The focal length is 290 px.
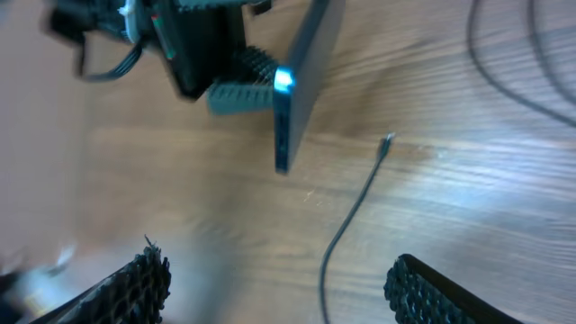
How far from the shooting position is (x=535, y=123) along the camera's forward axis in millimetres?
281

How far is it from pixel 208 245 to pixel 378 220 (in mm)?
290

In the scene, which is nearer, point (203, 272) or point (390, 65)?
point (390, 65)

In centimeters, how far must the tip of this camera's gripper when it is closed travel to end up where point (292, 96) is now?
6.3

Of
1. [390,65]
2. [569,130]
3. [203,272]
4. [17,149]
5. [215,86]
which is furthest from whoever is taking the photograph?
[17,149]

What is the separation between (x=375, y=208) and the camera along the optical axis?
35.3 cm

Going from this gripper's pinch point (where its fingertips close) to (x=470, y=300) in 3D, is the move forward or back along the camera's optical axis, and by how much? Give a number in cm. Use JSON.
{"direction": "back", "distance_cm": 3.1}

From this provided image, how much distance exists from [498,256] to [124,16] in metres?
0.38

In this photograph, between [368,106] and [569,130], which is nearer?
[569,130]

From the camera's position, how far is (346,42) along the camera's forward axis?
406mm

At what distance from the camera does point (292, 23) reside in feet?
1.51

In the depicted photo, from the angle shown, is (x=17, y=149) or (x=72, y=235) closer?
(x=17, y=149)

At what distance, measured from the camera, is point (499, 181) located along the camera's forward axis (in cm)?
29.1

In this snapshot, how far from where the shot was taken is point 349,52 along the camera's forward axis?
40.1cm

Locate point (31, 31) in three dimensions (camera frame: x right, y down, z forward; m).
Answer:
(-0.615, -0.313, 0.703)

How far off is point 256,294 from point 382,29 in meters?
0.41

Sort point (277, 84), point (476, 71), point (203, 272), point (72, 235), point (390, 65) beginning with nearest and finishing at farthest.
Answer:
point (277, 84) → point (476, 71) → point (390, 65) → point (203, 272) → point (72, 235)

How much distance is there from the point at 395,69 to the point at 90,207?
2.521 ft

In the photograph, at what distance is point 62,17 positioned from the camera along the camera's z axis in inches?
8.40

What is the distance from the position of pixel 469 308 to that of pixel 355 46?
38.9 centimetres

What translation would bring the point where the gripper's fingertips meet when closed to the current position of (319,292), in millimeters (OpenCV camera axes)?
(45, 136, 280)

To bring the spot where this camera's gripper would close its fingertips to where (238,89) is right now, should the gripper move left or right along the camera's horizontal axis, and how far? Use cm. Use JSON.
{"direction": "left", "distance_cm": 3.4}

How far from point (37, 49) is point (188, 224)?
2.008 feet

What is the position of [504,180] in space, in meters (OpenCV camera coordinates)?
(0.218, 0.020, 0.288)

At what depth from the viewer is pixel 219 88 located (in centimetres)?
21.9

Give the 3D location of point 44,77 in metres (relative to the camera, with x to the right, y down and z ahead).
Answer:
(-0.604, -0.208, 0.724)

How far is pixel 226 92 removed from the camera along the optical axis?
0.707 ft
